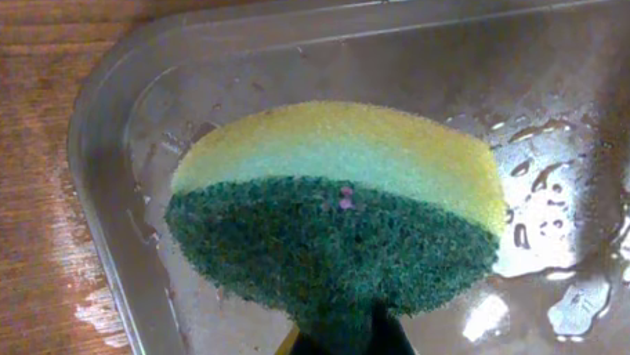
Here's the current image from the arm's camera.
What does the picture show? A sponge with a dark green scouring side and a yellowish side is seen over a wet, greyish tray on a brown wooden surface.
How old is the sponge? Can't tell from the photo.
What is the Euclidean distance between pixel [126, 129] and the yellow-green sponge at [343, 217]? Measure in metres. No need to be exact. 0.12 m
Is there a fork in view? No, there is no fork in view.
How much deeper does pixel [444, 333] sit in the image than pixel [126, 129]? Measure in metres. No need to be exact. 0.05 m
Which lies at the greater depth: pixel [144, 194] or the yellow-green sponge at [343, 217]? Pixel [144, 194]
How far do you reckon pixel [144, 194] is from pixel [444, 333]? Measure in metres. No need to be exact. 0.15 m
